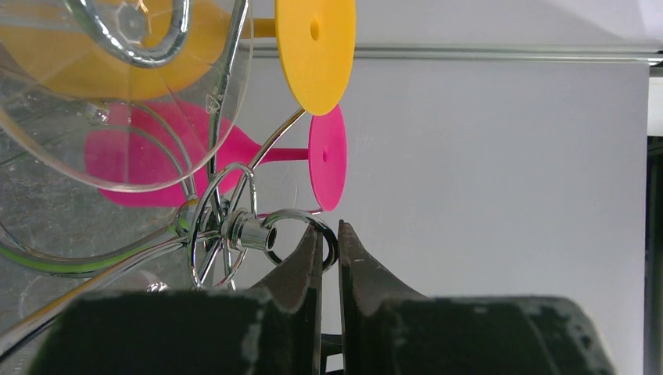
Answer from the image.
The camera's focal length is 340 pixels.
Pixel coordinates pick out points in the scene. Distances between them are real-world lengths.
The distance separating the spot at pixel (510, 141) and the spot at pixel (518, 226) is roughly eight inches.
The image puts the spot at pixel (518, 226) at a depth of thirty inches.
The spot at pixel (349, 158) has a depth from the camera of thirty-two inches.
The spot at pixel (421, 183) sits thirty-one inches from the camera.
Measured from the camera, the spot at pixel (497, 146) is thirty inches away.
